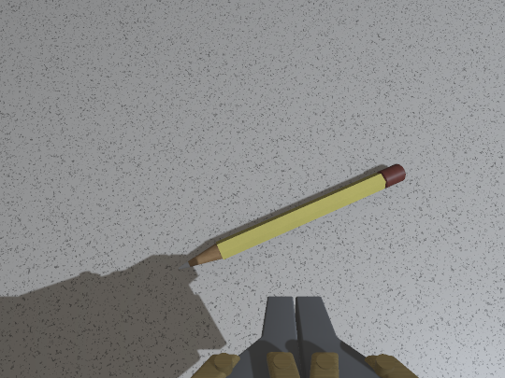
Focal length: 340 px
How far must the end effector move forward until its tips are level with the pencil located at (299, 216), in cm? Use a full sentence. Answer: Looking down the gripper's axis, the fingertips are behind the pencil located at (299, 216) by 7.5cm.
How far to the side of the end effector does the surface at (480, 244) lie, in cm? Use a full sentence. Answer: I need to move sideways to line up with the surface at (480, 244), and the move is 11.1cm to the right.
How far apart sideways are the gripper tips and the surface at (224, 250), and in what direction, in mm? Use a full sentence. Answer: Laterally, the surface at (224, 250) lies away from the gripper tips by 30mm to the left.
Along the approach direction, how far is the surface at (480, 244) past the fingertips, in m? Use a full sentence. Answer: Counting only the direction the gripper points, the surface at (480, 244) is ahead of the jaw tips by 0.076m.
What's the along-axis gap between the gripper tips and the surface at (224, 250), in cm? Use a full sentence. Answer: Moving straight along its axis, the tool tip reaches the level of the surface at (224, 250) after 6.0cm.
